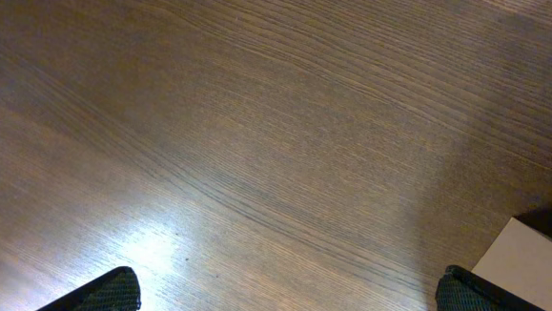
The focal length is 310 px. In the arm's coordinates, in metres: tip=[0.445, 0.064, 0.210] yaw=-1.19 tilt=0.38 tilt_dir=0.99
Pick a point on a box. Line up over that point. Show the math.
Box: pixel (528, 264)
Spot straight below the gripper: (342, 174)
Offset right in the image ≈ 0.144 m
Offset up in the image ≈ -0.053 m
Image right, in the arm's axes = (cos(yaw), sin(yaw)) = (cos(-1.19), sin(-1.19)) = (0.372, -0.928)
Image up, in the arm's axes = (-sin(yaw), cos(yaw)) = (0.928, 0.372)
Move = offset right × image right + offset up × image up = 0.144 × (0.372, -0.928) + (-0.053) × (0.928, 0.372) = (0.004, -0.153) m
Target = tip + move = (0.445, 0.064) + (0.004, -0.153) = (0.449, -0.089) m
Length of the move = √(0.004² + (-0.153)²) = 0.153 m
Lined up to begin with (within 0.02 m)? 0.153 ≥ 0.02, so no
